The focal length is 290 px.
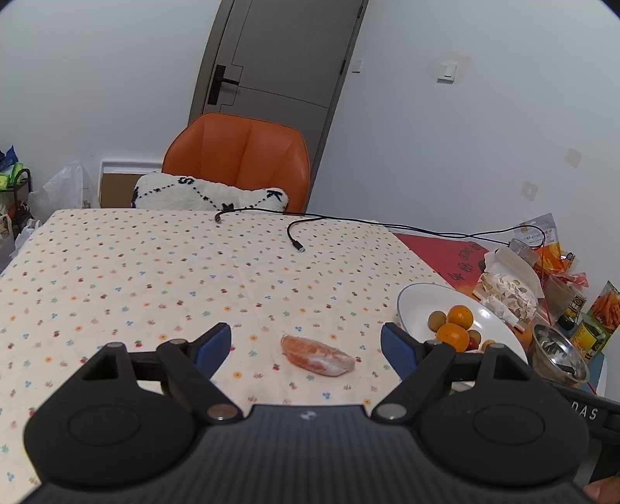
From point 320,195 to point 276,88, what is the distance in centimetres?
74.3

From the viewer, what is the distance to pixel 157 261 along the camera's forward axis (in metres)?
0.33

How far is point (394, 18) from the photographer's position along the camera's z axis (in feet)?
3.79

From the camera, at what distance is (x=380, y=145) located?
4.426 feet

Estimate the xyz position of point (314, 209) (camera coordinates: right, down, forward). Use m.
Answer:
(0.039, -0.331, 1.910)

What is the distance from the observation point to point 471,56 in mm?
821

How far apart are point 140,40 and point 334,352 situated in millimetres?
1709

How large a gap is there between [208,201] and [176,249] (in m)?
0.46

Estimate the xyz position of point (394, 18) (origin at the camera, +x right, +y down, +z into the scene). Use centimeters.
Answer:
(48.6, -135.5, 114.9)

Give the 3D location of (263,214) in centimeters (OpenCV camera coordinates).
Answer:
(-8.9, -8.8, 56.1)

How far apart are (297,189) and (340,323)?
601 millimetres

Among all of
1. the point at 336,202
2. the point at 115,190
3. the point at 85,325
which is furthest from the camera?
the point at 336,202

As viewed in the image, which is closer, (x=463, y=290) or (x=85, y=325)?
(x=85, y=325)

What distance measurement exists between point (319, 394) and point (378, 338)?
0.12 metres

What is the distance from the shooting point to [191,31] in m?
1.09

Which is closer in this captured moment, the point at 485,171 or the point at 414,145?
the point at 485,171

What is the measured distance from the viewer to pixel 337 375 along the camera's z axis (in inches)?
10.26

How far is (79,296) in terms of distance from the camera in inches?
9.33

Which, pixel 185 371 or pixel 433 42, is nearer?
pixel 185 371

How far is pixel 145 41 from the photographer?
101.1cm

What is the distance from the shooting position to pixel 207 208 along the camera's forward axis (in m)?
0.79

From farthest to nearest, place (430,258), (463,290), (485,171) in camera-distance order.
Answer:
(485,171) → (430,258) → (463,290)

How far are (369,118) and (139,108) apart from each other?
126.7 cm
